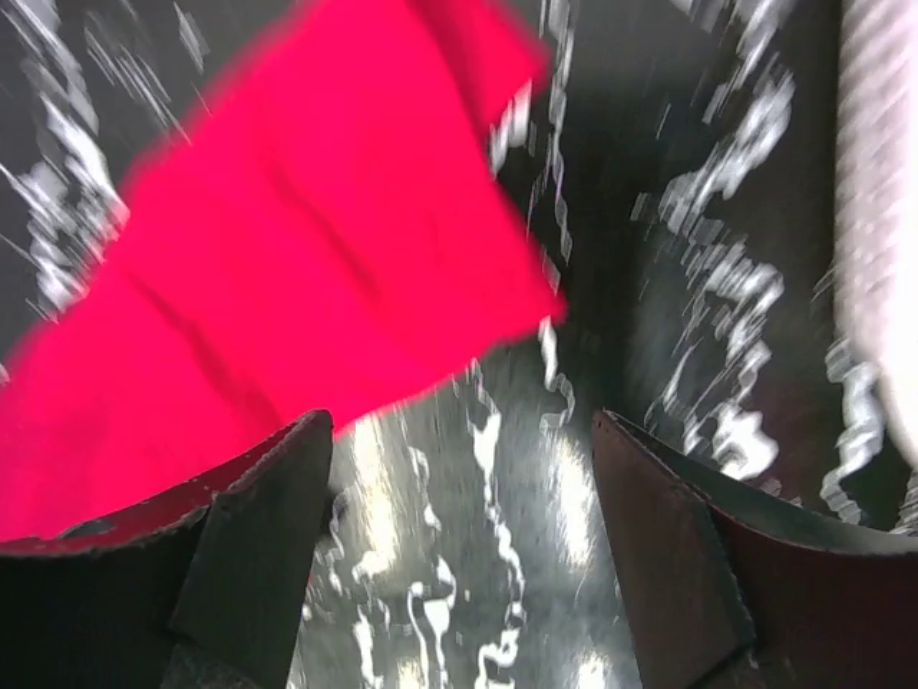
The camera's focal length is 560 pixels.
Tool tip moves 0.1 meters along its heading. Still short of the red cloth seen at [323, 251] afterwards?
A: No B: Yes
B
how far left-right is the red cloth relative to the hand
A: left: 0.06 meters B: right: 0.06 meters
A
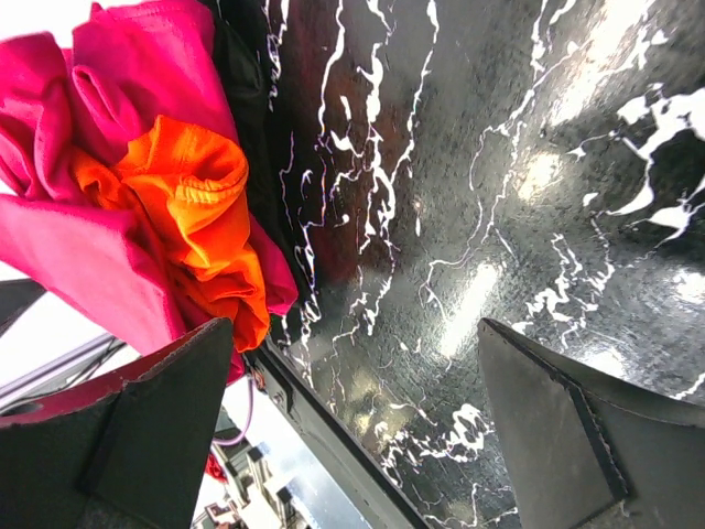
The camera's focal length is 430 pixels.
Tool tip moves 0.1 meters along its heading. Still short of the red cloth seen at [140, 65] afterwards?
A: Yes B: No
A
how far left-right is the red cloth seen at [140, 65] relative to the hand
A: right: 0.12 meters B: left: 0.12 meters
B
